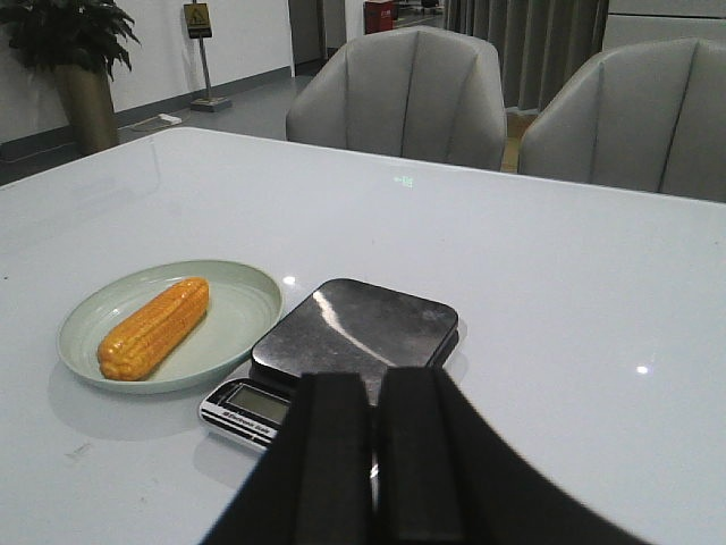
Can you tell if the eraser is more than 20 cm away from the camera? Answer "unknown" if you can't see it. unknown
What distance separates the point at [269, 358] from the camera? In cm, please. 43.5 cm
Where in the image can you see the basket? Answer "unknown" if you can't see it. unknown
